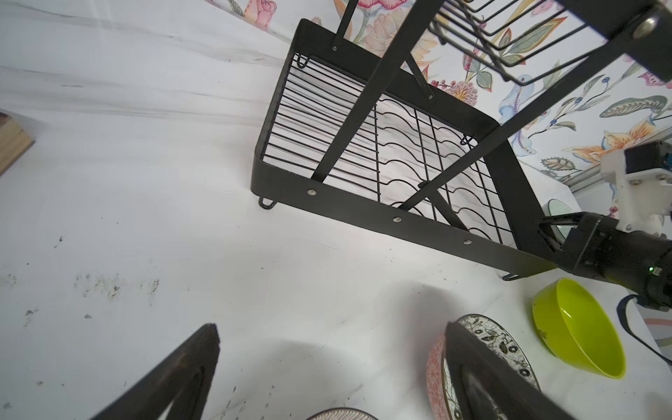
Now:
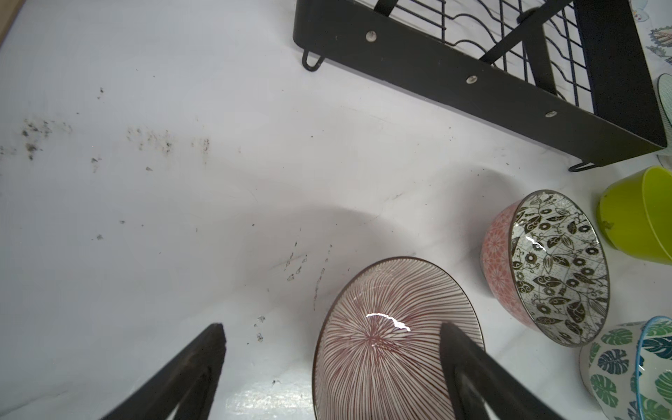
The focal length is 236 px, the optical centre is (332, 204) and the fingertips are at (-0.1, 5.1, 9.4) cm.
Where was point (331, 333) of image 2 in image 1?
out of view
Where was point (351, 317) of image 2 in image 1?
out of view
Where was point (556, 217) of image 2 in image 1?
[488, 337]
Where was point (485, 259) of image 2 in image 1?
[428, 390]
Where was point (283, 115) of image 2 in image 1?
[236, 250]
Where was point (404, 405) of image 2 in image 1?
out of view
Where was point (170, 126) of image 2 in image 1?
[121, 270]
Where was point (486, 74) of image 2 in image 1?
[406, 216]
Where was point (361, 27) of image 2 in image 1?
[302, 187]
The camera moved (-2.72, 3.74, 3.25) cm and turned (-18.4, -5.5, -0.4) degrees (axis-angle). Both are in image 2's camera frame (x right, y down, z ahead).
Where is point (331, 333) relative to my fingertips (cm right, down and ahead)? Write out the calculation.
In image 1: out of view, so can't triangulate
Depth: about 16.6 cm
Right of the camera: about -0.1 cm
Down from the camera: about 8.5 cm
From the fingertips = (right, down, depth) - fingertips = (-0.1, 8.5, 16.6) - (-0.1, 5.1, 9.4) = (0.0, 3.4, 7.2) cm
Between the fingers? no
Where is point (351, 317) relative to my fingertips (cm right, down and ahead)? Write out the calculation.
In image 1: out of view, so can't triangulate
Depth: about 18.0 cm
Right of the camera: about 1.5 cm
Down from the camera: about 8.0 cm
From the fingertips = (right, down, depth) - fingertips = (1.5, 8.0, 18.0) - (-0.1, 5.1, 9.4) = (1.6, 2.9, 8.6) cm
Between the fingers? no
